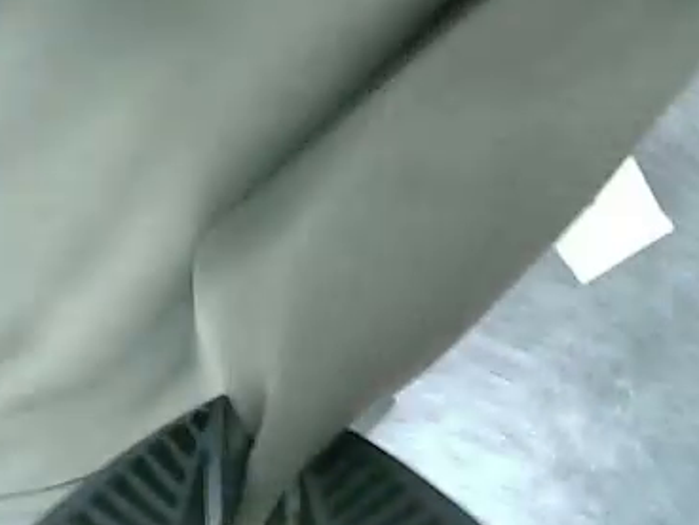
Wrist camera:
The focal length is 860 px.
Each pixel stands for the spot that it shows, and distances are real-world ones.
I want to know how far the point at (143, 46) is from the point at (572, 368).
139 millimetres
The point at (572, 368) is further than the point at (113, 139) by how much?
57 millimetres
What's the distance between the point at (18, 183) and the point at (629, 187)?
146 millimetres
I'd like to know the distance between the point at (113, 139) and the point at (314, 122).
43 millimetres
